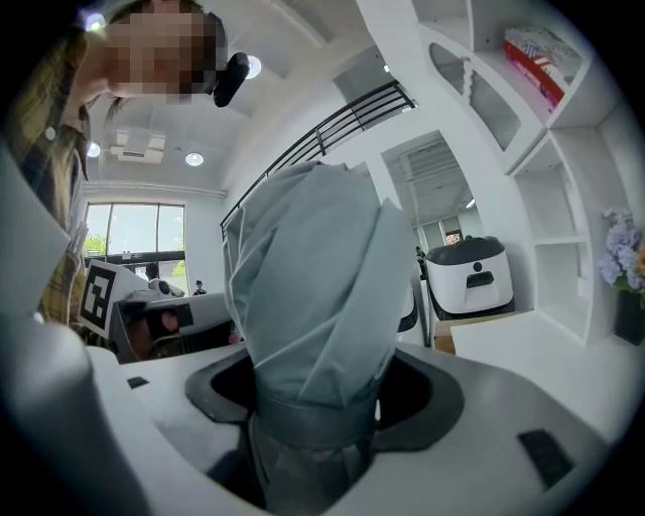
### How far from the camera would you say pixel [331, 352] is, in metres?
Approx. 0.061 m

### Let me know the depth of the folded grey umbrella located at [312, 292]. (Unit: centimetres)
Approx. 6.5 cm

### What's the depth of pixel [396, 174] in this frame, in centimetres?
Approx. 237.5 cm

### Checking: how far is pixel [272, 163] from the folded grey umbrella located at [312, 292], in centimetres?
Approx. 368.3 cm

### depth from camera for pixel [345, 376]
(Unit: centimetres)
Approx. 6.1 cm

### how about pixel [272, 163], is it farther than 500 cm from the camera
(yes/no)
No

